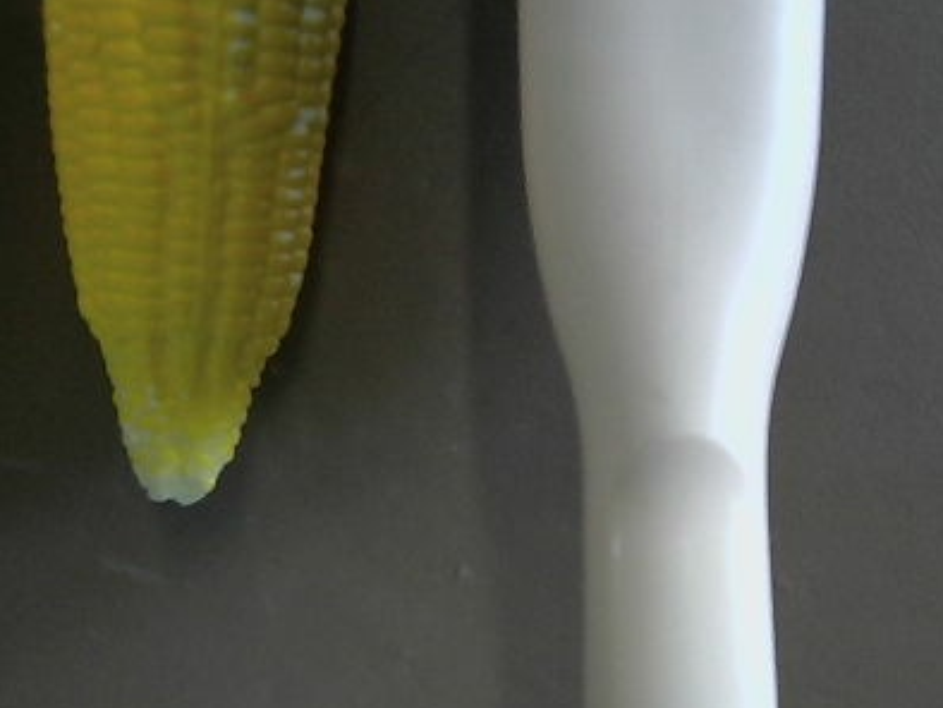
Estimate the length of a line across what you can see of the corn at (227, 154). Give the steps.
Real size ~ 4.3 cm
Edge pixels: (56, 154), (321, 154)
Size in pixels = 321 - 56 = 265 px
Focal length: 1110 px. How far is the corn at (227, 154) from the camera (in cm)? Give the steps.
Depth = focal length * real size / size in pixels = 1110 * 4.3 / 265 = 18.0 cm
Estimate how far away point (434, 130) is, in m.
0.216
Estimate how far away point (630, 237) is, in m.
0.120
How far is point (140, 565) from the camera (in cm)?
23.8
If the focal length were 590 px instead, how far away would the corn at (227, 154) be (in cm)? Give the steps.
Depth = focal length * real size / size in pixels = 590 * 4.3 / 265 = 9.6 cm
